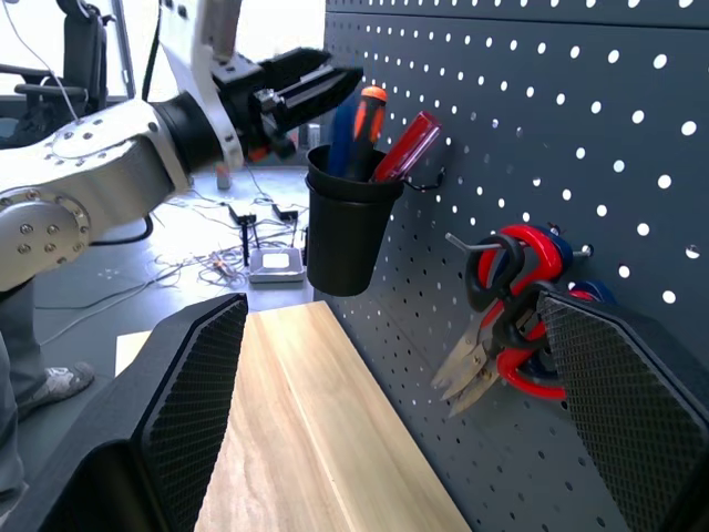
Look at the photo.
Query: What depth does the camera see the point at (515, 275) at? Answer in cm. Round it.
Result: I'd say 22 cm.
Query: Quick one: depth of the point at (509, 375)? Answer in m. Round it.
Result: That's 0.24 m.
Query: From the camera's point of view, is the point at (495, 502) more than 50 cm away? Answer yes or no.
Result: No.
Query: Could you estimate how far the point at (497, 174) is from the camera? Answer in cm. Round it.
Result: 27 cm.
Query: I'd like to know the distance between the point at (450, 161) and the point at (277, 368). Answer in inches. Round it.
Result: Just about 13 in.
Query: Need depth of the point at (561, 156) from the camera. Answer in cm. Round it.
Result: 23 cm.
